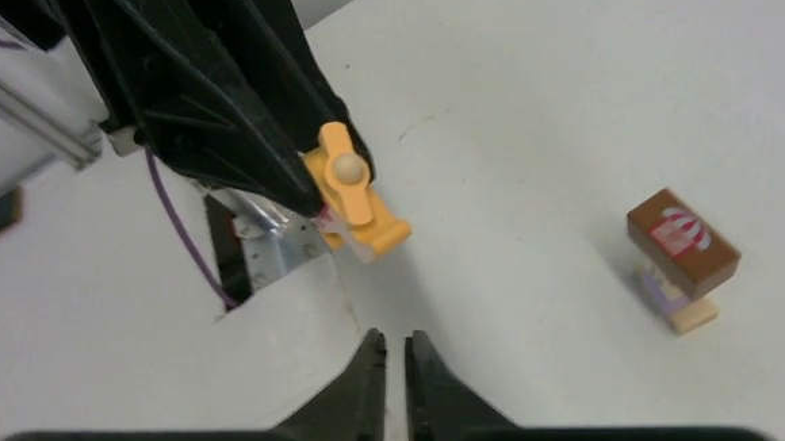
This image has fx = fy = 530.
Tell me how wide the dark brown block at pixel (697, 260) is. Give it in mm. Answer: It measures about 35 mm.
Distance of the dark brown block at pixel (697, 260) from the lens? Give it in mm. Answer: Its depth is about 292 mm.
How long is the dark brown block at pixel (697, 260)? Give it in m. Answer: That's around 0.061 m.
